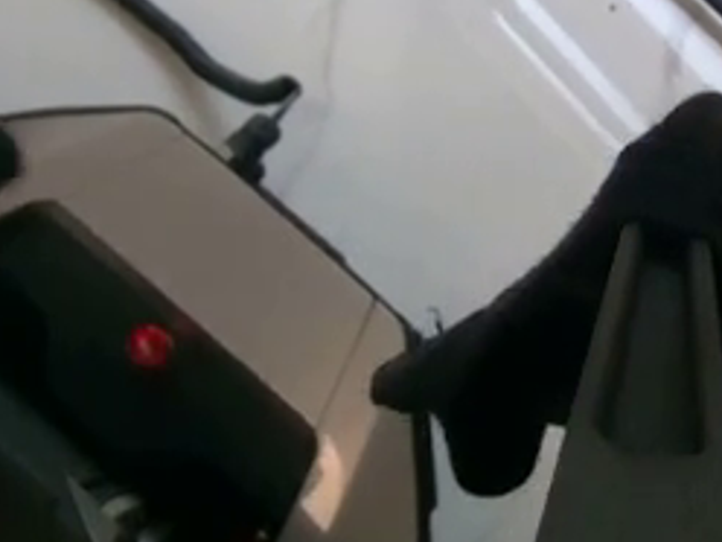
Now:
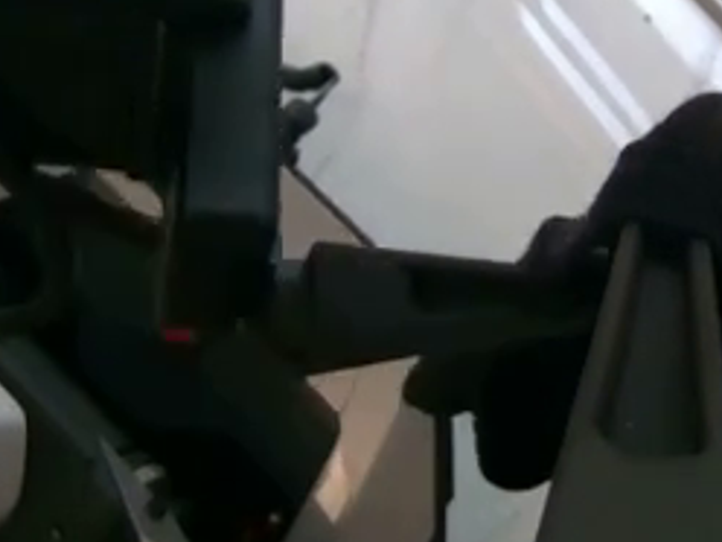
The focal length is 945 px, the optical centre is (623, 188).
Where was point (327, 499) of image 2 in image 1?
[317, 508]
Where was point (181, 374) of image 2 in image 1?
[156, 399]
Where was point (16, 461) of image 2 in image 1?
out of view
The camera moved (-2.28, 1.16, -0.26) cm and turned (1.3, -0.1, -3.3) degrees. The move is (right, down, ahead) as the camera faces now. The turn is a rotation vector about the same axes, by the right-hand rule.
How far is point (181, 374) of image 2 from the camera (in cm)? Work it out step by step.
In image 1: (156, 399)
Lens distortion: small
With the camera's turn undone = (156, 399) rotated by (-1.3, 0.1, 3.3) degrees = (144, 394)
Parallax in x = 144 - 181 = -37 px
Pixels from centre = 144 - 623 = -479 px
Depth = (focal length * move right - pixels from centre * move ahead) / parallax = (945 * (-2.28) - (-479) * (-0.26)) / (-37) = (-2154.6 - 124.54) / (-37) = -2279.14 / (-37) = 61.6 cm
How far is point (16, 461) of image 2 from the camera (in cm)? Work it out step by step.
In image 1: out of view, so can't triangulate
Depth by eye: about 39.9 cm
